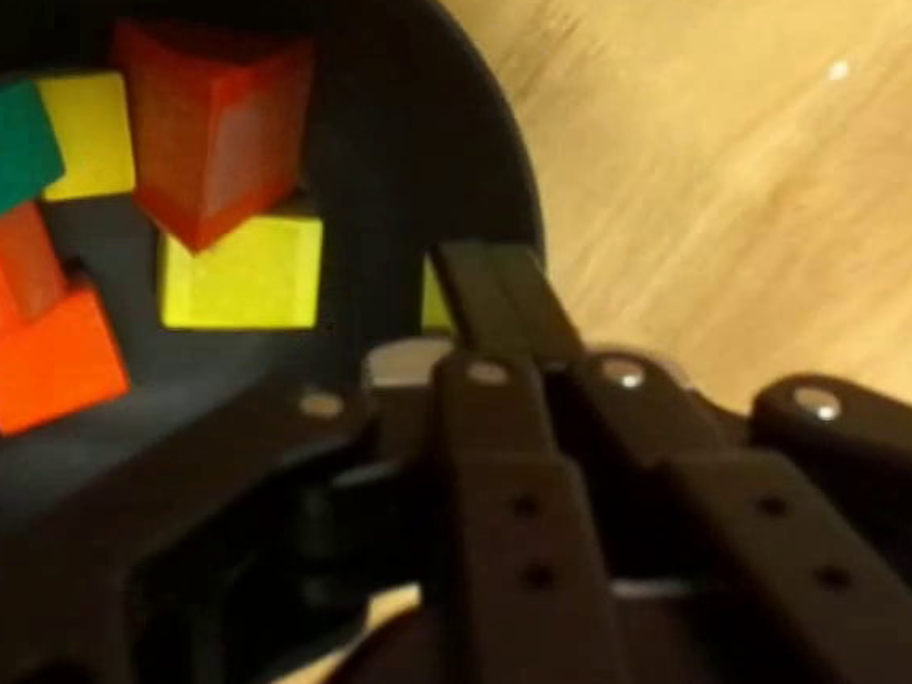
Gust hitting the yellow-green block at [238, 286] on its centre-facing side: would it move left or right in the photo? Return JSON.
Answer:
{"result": "left"}
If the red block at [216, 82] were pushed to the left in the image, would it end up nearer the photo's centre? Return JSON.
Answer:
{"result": "no"}
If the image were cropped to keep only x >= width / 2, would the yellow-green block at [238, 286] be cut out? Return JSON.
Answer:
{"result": "yes"}
